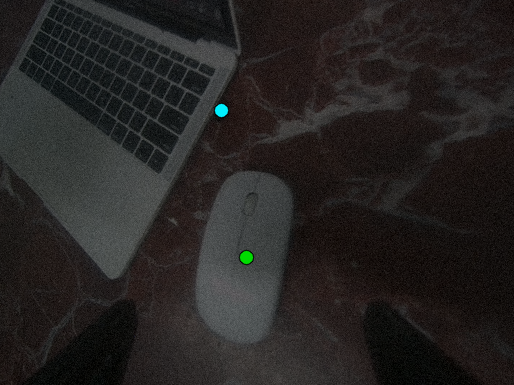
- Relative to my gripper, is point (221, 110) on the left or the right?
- left
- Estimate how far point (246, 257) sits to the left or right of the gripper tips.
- 0.1 in left
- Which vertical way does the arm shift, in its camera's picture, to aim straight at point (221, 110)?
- up
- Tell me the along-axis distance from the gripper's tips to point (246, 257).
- 2.3 in
